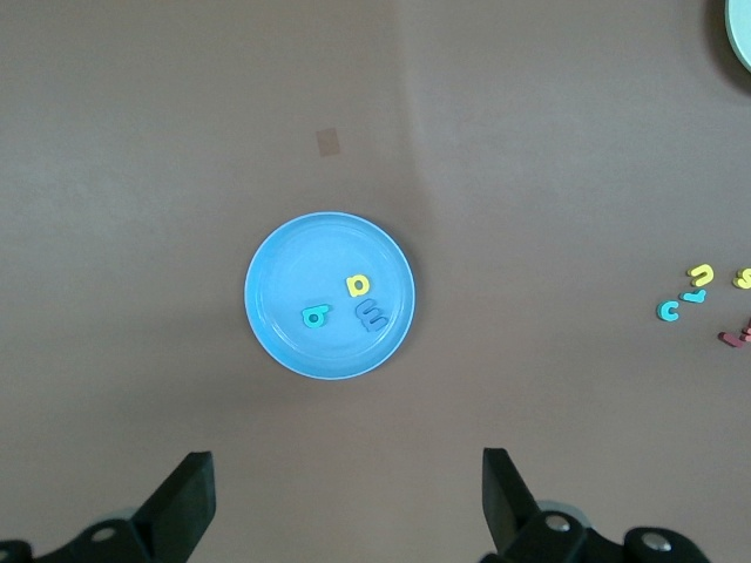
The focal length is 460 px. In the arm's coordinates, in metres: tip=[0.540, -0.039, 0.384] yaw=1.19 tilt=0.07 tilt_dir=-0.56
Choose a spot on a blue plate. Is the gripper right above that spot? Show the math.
Blue plate: pixel (330, 282)
Where the gripper would land: (374, 287)
Gap right in the image ≈ -0.054 m
Gap up in the image ≈ 0.008 m
Image right, in the arm's axes = (cos(yaw), sin(yaw)) = (cos(1.19), sin(1.19)) = (0.372, 0.928)
Image up, in the arm's axes = (-sin(yaw), cos(yaw)) = (-0.928, 0.372)
Move = gap right × image right + gap up × image up = -0.054 × (0.372, 0.928) + 0.008 × (-0.928, 0.372) = (-0.028, -0.047) m
New position = tip + move = (0.540, -0.039) + (-0.028, -0.047) = (0.512, -0.086) m
Length of the move = √((-0.028)² + (-0.047)²) = 0.055 m
Lined up (within 0.02 m)? 0.055 ≥ 0.02, so no
